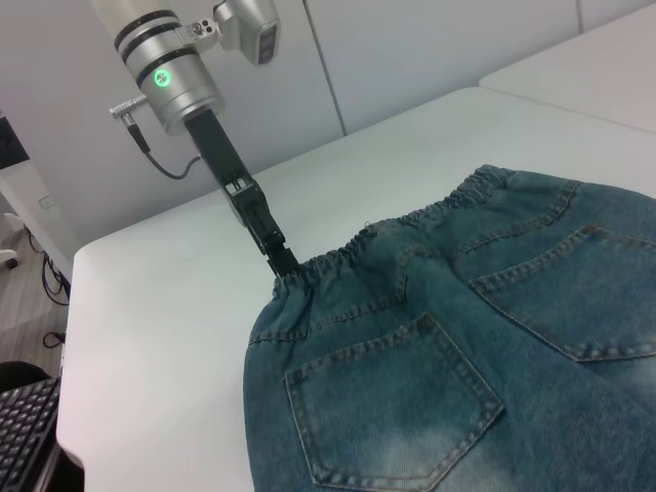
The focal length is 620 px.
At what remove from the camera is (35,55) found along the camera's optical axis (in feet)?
2.381

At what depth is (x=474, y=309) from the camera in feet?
1.321

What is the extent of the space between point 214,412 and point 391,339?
139 millimetres

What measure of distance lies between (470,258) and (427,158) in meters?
0.283

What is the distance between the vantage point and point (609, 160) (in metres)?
0.594

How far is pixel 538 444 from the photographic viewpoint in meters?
0.317

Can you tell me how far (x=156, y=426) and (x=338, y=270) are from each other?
179 millimetres

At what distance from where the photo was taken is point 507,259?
0.463 metres

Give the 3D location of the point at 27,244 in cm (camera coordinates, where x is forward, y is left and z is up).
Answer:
(293.9, 144.2, 1.7)

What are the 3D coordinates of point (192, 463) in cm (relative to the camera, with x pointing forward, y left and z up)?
(40.8, 9.3, -14.1)

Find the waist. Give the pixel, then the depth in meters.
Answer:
[411,220], 0.539 meters

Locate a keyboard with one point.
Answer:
[27, 431]

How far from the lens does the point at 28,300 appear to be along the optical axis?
92.47 inches

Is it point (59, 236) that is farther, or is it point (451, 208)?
point (59, 236)

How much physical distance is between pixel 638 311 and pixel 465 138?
0.403 metres

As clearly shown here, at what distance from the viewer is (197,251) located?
0.702 m

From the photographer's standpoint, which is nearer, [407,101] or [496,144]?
[496,144]

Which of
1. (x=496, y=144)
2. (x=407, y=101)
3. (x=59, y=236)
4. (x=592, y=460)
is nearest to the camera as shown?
(x=592, y=460)

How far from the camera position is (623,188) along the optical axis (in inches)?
21.39
